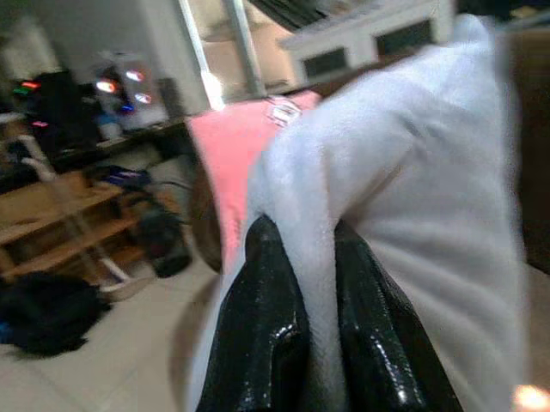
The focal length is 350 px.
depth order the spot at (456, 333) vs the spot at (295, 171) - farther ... The spot at (456, 333).
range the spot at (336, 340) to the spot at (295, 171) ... 3.8 centimetres.
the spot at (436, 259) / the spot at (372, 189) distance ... 3.4 centimetres.
